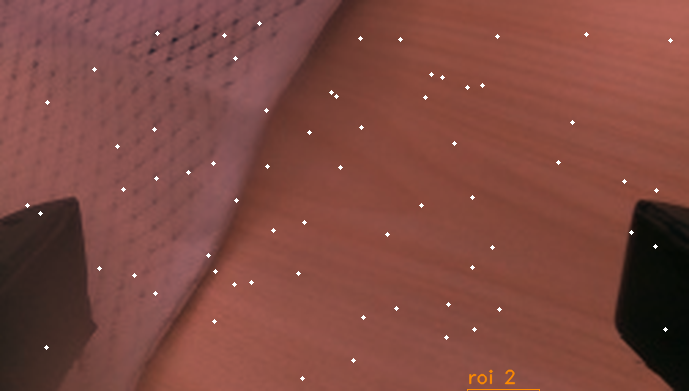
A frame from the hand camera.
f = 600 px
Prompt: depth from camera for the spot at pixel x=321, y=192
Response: 18.0 cm

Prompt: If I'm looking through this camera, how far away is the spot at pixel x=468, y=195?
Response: 17.8 cm

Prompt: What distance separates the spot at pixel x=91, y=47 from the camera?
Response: 18.1 cm

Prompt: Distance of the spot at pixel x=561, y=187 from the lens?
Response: 17.9 cm

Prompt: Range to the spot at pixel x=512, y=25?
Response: 20.9 cm

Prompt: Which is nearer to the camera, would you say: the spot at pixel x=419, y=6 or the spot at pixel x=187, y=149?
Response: The spot at pixel x=187, y=149

